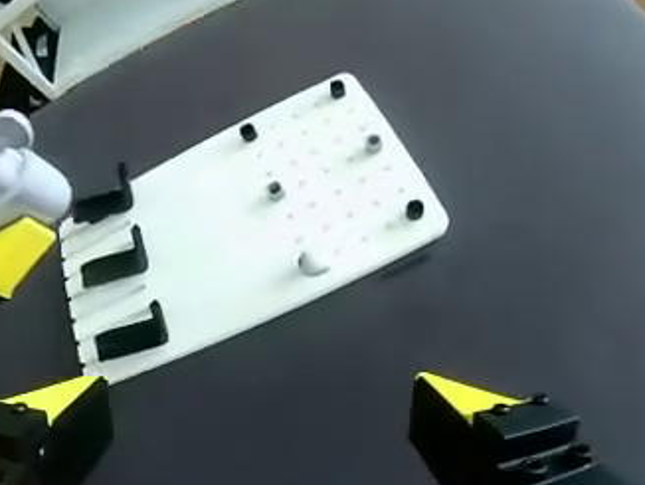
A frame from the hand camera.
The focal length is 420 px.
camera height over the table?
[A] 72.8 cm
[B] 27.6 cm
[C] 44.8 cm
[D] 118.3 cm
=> B
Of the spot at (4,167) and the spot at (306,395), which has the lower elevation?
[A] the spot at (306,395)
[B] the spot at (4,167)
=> A
